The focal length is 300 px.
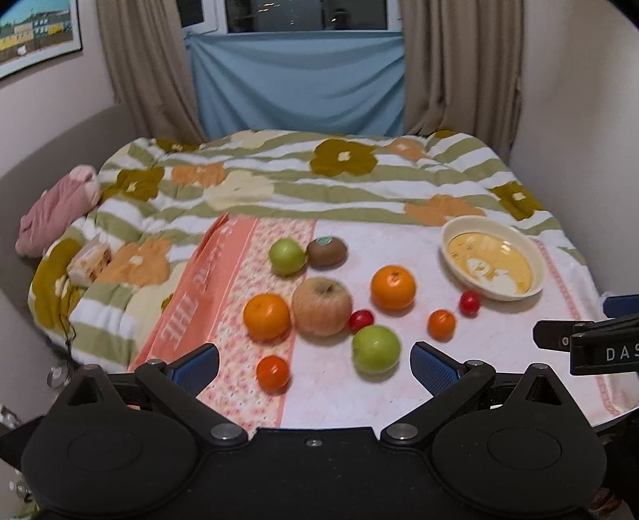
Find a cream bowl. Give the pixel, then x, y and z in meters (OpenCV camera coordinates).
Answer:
[455,232], at (0.246, -0.081, 0.480)

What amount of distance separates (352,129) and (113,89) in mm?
1392

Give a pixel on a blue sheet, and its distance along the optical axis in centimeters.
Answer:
(298, 80), 132.3 centimeters

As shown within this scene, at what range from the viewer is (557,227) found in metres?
0.711

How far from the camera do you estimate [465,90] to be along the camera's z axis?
1.057 m

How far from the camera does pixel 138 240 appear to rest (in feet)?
2.820

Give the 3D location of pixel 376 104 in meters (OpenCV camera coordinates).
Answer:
(0.325, -0.939, 1.393)

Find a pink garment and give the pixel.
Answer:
(56, 208)

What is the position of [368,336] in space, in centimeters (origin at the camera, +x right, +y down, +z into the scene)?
(5.6, 6.1, 30.9)

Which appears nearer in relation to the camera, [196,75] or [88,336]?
[88,336]

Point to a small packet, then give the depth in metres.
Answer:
(90, 260), 0.662 metres

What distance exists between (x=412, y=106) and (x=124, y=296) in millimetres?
1430

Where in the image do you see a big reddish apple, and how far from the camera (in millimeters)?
(322, 306), 325 millimeters

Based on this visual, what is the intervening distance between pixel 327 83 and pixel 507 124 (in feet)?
3.196

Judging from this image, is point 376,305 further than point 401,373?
Yes

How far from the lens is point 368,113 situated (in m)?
1.432

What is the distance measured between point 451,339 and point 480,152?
41.85 inches

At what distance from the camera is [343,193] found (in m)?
0.933

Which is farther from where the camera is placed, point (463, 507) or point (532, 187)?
point (532, 187)

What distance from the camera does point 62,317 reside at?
2.044 feet

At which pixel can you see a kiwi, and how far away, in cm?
(326, 252), 43.3 cm

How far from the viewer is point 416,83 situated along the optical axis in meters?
1.121

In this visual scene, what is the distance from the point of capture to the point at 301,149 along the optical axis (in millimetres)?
1138
